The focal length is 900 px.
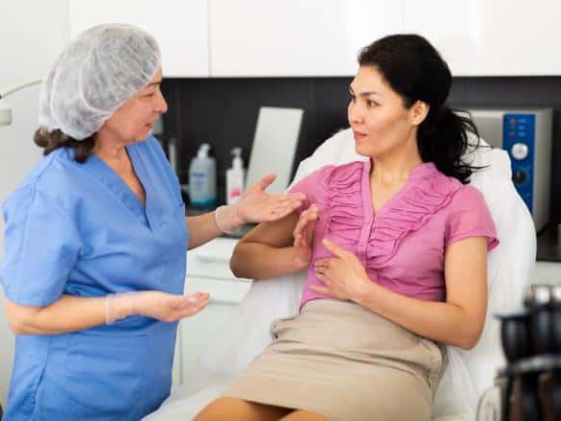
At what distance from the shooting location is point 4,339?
9.17 ft

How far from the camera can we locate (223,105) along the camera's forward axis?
3223 millimetres

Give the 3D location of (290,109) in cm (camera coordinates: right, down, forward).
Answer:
(3, -33, 296)

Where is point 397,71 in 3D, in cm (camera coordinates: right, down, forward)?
(23, -27, 178)

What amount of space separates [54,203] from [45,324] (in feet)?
0.70

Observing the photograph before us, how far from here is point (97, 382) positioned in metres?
1.69

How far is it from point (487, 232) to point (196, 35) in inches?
55.0

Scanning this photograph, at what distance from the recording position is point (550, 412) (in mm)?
851

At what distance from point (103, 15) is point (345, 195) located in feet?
4.57

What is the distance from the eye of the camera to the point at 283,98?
313 centimetres

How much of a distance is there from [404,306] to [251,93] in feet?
5.40

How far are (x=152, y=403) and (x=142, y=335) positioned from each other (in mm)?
162

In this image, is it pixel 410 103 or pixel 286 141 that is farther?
pixel 286 141

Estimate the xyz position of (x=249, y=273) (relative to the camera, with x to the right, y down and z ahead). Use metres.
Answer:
(-0.07, 0.14, 1.96)

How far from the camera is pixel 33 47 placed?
9.19 ft

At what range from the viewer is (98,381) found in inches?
66.6

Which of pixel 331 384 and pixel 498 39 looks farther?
pixel 498 39

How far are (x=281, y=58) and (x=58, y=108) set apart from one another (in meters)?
1.20

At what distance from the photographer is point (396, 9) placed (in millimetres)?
2535

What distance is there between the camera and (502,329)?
0.84m

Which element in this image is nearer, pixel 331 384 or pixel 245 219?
pixel 331 384

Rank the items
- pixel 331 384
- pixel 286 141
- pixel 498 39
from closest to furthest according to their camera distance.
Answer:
1. pixel 331 384
2. pixel 498 39
3. pixel 286 141

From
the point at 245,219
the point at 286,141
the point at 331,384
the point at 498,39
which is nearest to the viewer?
the point at 331,384
